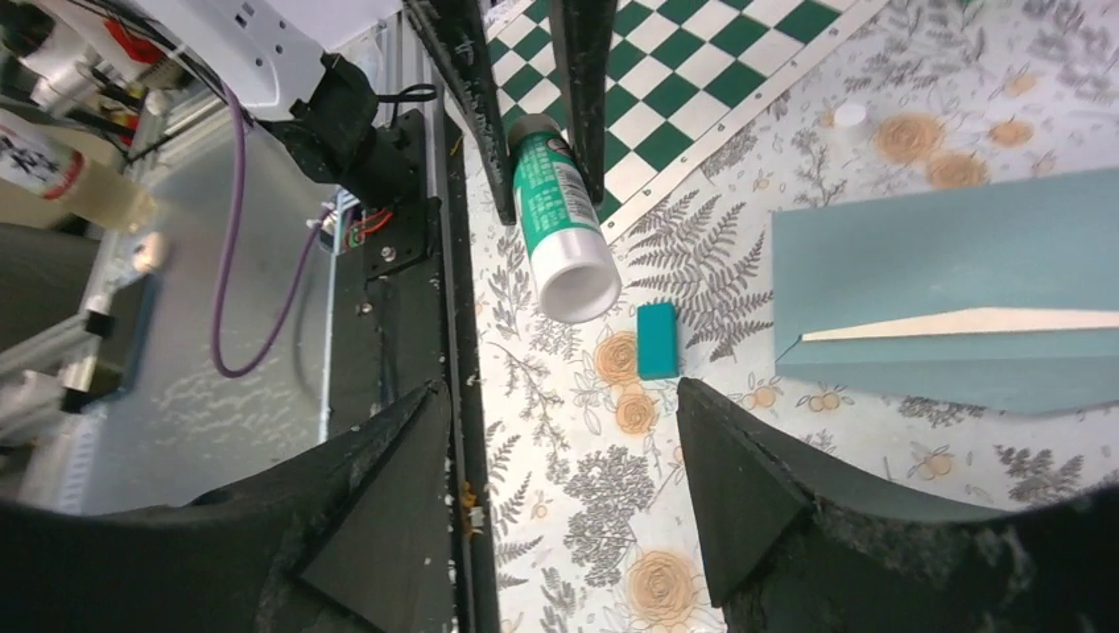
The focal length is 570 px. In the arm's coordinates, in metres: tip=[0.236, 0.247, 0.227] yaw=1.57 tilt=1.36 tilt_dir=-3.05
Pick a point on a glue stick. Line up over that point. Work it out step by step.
Glue stick: pixel (577, 277)
Spot straight below the gripper: (729, 510)
Offset right in the image ≈ 0.017 m (as if seen from straight overhead; perspective puts the point's pixel left of the landing spot)
Offset up in the image ≈ 0.015 m
Image right, in the arm's axes = (cos(yaw), sin(yaw)) = (cos(1.57), sin(1.57)) = (0.001, 1.000)
Image up, in the arm's axes = (-sin(yaw), cos(yaw)) = (-1.000, 0.001)
Move = offset right * image right + offset up * image up = 0.017 * (0.001, 1.000) + 0.015 * (-1.000, 0.001) = (-0.015, 0.017) m
Goal = tip + move = (0.236, 0.247) + (-0.015, 0.017) = (0.221, 0.264) m
Distance to move = sqrt((-0.015)^2 + 0.017^2) = 0.023 m
Lined up before moving (within 0.02 m)? 0.023 >= 0.02, so no
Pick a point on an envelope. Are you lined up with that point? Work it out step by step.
Envelope: pixel (945, 289)
Spot straight below the gripper: (729, 510)
Offset right in the image ≈ 0.138 m
Offset up in the image ≈ 0.113 m
Image right, in the arm's axes = (cos(yaw), sin(yaw)) = (cos(1.57), sin(1.57)) = (0.001, 1.000)
Image up, in the arm's axes = (-sin(yaw), cos(yaw)) = (-1.000, 0.001)
Move = offset right * image right + offset up * image up = 0.138 * (0.001, 1.000) + 0.113 * (-1.000, 0.001) = (-0.113, 0.138) m
Goal = tip + move = (0.236, 0.247) + (-0.113, 0.138) = (0.123, 0.385) m
Distance to move = sqrt((-0.113)^2 + 0.138^2) = 0.178 m
Lined up (within 0.02 m)? 0.178 >= 0.02, so no
